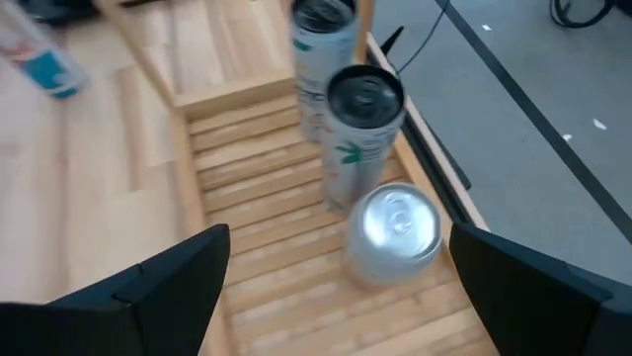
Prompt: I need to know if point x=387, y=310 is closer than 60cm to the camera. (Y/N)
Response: Y

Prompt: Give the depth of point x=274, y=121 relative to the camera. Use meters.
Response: ~0.400m

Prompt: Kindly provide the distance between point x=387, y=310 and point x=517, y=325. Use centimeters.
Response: ~24.2cm

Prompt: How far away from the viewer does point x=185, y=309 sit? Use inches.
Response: ~3.1in

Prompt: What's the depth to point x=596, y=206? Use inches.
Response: ~46.8in

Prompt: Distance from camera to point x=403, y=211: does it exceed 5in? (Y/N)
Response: Y

